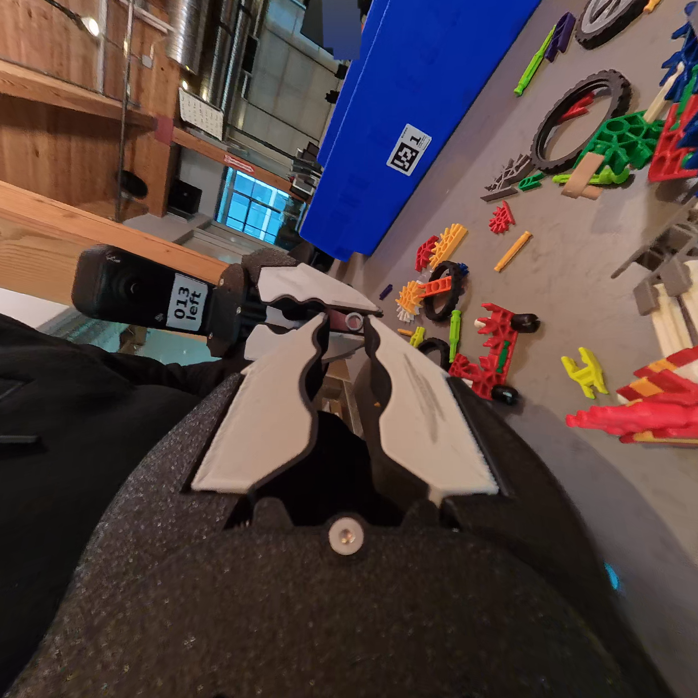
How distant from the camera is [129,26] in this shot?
2.869m

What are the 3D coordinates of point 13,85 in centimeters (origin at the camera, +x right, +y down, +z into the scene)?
(-240.5, -188.8, 210.2)

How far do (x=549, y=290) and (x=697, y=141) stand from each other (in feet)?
0.253

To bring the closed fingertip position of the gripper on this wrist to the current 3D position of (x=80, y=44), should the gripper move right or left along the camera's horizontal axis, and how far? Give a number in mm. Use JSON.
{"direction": "left", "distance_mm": 2621}

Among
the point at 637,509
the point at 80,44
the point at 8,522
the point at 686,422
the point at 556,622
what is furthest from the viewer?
the point at 80,44

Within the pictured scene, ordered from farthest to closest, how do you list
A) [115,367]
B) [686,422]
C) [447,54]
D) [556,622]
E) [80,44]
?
[80,44] > [115,367] > [447,54] > [686,422] > [556,622]

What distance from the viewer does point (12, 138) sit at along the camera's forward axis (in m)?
2.510

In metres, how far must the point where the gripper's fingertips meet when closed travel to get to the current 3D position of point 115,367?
0.355

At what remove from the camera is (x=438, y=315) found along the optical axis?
214 mm

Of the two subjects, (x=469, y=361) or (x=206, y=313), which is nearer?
(x=469, y=361)

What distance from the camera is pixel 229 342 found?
213mm

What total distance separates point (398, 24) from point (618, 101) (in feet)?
0.597

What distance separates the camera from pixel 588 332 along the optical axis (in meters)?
0.124

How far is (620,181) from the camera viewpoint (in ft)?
0.419

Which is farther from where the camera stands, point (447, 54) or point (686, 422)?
point (447, 54)

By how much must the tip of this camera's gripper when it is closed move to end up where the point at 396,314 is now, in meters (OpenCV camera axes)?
(0.047, -0.020, 0.142)

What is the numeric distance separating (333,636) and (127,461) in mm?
255

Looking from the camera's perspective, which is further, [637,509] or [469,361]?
[469,361]

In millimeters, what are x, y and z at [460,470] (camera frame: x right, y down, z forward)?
(25, 28, 67)

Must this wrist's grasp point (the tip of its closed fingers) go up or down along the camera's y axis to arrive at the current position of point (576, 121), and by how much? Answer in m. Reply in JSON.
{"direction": "up", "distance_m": 0.109}

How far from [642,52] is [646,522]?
203 mm

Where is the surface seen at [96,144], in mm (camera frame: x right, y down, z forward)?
(-2934, -2380, 3408)

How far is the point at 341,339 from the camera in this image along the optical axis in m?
0.150

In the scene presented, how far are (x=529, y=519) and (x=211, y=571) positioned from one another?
59 millimetres

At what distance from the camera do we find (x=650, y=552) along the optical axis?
0.295 feet

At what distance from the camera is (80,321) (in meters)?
2.640

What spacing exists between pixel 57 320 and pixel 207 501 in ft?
10.705
